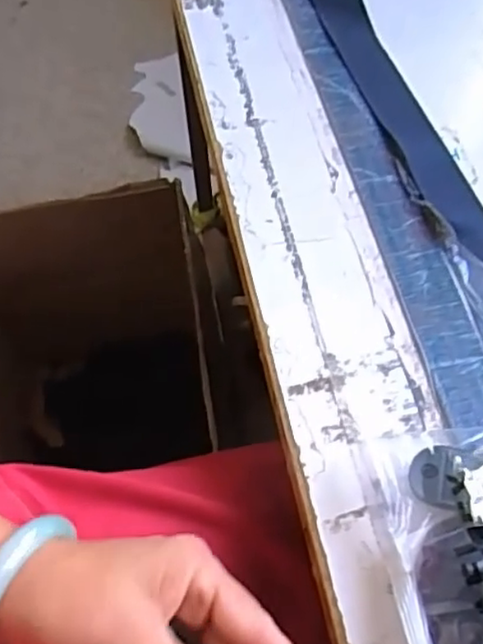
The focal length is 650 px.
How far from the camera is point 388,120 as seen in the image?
1.645ft

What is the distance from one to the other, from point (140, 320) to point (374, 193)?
729 millimetres

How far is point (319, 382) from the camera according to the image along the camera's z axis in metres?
0.385

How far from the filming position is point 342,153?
0.483 metres

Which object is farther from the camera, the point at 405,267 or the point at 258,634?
the point at 405,267

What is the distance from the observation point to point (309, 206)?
0.457m

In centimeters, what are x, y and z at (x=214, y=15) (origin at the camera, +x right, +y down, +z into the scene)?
(-2.3, -26.8, 58.0)

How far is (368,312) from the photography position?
410 mm

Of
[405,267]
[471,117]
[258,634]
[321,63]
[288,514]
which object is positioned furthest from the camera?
[471,117]

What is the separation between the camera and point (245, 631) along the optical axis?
27.0 cm

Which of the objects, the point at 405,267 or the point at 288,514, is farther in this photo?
the point at 405,267

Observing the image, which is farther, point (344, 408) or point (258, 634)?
point (344, 408)

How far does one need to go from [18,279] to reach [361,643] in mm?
864

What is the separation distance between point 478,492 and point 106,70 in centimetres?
162.0

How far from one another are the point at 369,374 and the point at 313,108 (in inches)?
9.07

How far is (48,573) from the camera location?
261 millimetres

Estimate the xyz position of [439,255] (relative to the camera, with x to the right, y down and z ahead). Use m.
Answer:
(0.130, -0.043, 0.426)

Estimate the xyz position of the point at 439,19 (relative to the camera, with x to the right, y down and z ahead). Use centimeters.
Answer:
(19.4, -29.4, 64.3)

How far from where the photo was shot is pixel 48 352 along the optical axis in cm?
117.1

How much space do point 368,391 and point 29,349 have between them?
90.1 cm

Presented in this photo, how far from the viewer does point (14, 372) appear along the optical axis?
119.0 centimetres

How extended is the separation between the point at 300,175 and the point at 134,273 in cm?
61.3

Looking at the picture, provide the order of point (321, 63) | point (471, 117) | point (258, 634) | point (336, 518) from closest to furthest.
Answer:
point (258, 634) < point (336, 518) < point (321, 63) < point (471, 117)
